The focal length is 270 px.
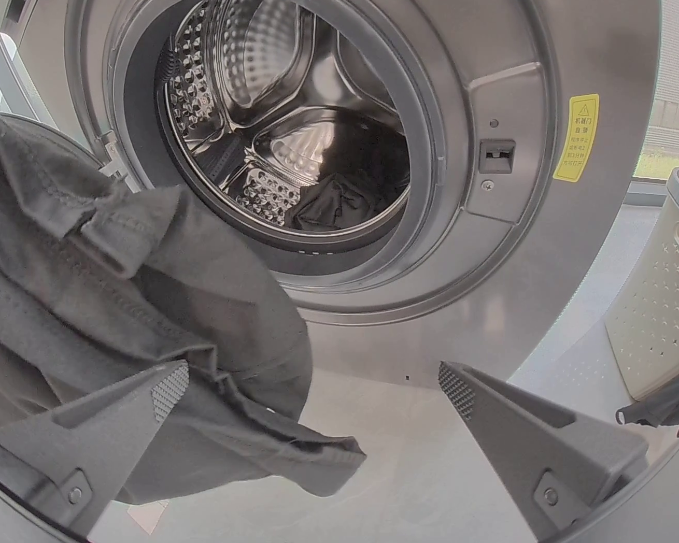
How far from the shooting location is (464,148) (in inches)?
5.68

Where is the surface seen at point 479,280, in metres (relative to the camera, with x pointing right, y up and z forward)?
(0.118, -0.010, 0.218)

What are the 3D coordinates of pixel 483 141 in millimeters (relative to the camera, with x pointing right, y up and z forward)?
(86, 72, 137)

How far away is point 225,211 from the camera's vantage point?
0.347 m

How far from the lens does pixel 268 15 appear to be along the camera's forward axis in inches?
12.00

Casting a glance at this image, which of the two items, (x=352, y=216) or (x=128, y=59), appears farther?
(x=352, y=216)

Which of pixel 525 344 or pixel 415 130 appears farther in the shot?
pixel 525 344

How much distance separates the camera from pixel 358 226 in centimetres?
32.8

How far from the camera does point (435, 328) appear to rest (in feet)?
0.969

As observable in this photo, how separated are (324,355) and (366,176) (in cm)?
32.6

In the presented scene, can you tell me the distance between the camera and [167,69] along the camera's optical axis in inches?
7.46

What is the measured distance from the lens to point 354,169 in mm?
484

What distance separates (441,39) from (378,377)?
489mm

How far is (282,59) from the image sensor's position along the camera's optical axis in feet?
1.156

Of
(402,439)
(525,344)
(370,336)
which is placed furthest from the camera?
(402,439)

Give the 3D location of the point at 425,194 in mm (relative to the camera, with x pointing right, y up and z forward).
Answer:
(59, 51, 176)

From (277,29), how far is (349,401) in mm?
666

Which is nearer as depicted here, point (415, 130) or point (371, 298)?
point (415, 130)

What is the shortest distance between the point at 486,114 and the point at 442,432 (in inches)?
18.79

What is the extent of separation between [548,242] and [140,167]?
38.5 cm

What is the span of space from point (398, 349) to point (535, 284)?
0.203 metres

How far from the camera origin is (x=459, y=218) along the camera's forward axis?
18.6 centimetres

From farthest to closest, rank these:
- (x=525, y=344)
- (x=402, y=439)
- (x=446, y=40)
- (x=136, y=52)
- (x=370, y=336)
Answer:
1. (x=402, y=439)
2. (x=370, y=336)
3. (x=525, y=344)
4. (x=136, y=52)
5. (x=446, y=40)
